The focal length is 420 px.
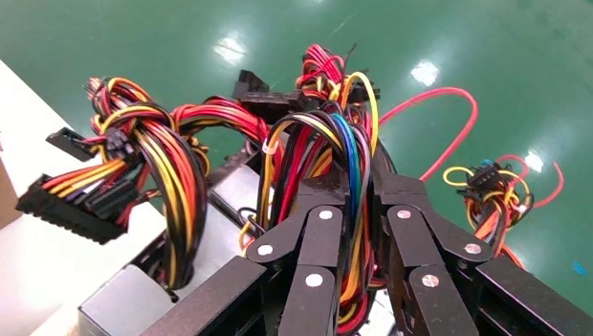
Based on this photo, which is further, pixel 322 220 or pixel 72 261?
pixel 72 261

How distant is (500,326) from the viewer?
0.088 meters

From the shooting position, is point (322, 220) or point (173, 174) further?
point (173, 174)

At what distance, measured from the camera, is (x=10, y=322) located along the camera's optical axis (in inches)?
16.94

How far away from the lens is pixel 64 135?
21.5 centimetres

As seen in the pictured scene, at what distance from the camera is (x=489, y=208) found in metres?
0.261

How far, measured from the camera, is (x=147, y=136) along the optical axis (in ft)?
0.742

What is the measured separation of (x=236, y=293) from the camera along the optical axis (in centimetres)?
8.9

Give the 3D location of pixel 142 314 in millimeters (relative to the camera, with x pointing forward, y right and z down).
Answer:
(198, -69, 67)

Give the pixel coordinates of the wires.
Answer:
(351, 160)

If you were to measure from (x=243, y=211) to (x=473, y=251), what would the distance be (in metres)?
0.170

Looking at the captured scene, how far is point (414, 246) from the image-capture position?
0.324 feet

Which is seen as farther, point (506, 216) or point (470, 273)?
point (506, 216)

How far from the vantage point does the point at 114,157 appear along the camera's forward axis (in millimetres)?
219

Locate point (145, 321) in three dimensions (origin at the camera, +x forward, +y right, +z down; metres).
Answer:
(0.197, -0.068, 0.069)

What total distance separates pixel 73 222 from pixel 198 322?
15.8 centimetres

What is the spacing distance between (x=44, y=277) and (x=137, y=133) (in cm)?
32.0

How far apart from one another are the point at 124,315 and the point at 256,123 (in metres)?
0.122
